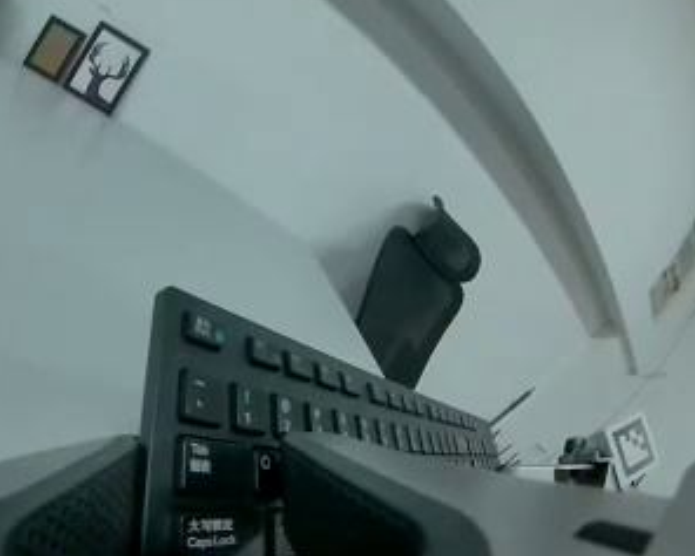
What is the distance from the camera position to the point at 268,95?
2.682 ft

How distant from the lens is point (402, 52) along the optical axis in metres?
0.898

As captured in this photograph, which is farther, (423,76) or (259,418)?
(423,76)

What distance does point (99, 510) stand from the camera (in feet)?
0.193

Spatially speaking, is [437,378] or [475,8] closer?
[475,8]

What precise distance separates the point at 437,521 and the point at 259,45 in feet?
3.118

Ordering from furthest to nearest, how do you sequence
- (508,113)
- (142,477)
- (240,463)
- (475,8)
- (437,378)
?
(437,378) → (508,113) → (475,8) → (240,463) → (142,477)

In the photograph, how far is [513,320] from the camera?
153.5 centimetres

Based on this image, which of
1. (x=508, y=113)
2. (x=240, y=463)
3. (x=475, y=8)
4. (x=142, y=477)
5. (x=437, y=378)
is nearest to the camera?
(x=142, y=477)

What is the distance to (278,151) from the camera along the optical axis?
34.76 inches

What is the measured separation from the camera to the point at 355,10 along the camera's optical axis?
2.648ft

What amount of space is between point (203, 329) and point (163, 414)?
3.0 centimetres

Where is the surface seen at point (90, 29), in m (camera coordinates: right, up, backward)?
(-0.542, 0.602, -0.569)

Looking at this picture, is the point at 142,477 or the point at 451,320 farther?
the point at 451,320

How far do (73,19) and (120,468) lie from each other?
0.975 meters

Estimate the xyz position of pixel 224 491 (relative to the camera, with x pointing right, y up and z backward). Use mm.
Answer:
(-33, -66, -94)

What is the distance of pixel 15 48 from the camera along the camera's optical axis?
19.54 inches

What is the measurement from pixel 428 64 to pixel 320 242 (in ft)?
1.916

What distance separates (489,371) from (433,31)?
1351 mm

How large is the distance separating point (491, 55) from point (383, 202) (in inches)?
20.05

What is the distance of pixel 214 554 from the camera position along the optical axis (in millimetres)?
84

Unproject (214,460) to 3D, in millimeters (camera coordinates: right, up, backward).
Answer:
(-37, -56, -95)

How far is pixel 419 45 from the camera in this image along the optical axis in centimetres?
90.4
